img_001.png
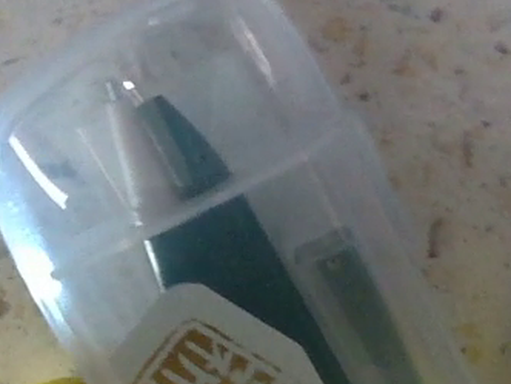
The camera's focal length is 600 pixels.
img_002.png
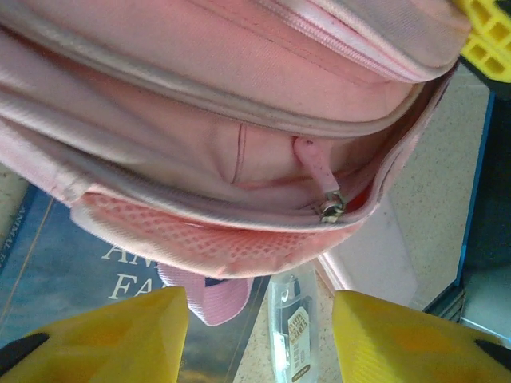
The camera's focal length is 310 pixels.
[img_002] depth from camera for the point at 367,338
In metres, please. Approx. 0.066 m.
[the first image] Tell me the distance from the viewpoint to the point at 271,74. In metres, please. Approx. 0.080 m.
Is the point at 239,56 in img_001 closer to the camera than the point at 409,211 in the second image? Yes.
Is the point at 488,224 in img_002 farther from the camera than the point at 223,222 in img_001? Yes.
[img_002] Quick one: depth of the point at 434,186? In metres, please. Approx. 0.396 m.
